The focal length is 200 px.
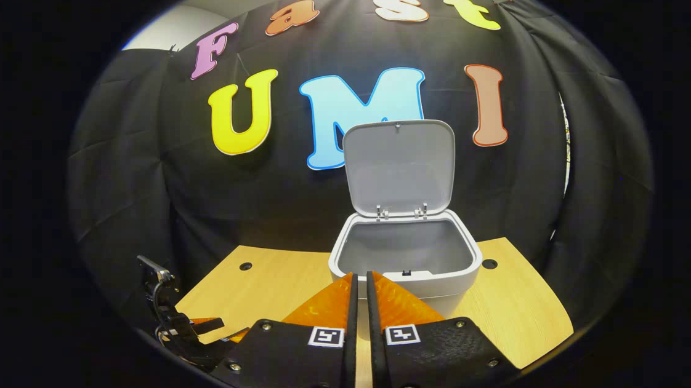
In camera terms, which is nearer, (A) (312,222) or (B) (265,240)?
(A) (312,222)

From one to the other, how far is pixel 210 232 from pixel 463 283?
0.949 meters

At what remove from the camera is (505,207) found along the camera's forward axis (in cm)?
51.7

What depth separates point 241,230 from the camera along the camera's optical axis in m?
0.708

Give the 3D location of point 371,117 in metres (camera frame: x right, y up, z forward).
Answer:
(0.064, 0.224, 0.475)

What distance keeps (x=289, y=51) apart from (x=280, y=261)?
2.692 ft

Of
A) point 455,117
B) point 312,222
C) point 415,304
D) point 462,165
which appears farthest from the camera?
point 312,222

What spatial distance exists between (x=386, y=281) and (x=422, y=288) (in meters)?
0.107

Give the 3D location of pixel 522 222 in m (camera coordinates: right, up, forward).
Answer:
(0.652, -0.129, 0.506)

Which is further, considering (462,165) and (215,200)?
(215,200)

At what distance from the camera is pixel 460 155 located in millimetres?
485

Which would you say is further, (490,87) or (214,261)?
(214,261)

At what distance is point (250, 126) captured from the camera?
545mm

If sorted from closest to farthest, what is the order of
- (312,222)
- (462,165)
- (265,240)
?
(462,165) → (312,222) → (265,240)

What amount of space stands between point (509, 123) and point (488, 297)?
22.77 inches

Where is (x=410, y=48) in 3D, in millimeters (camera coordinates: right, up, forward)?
(178, 474, 397)

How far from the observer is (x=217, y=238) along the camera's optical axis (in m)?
0.745

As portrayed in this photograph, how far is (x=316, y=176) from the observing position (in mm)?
566

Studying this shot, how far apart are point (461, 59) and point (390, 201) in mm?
528

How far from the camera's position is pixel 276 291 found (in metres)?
0.501

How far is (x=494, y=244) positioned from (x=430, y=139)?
57.3 centimetres

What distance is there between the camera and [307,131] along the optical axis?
0.527 metres

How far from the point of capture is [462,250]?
252mm
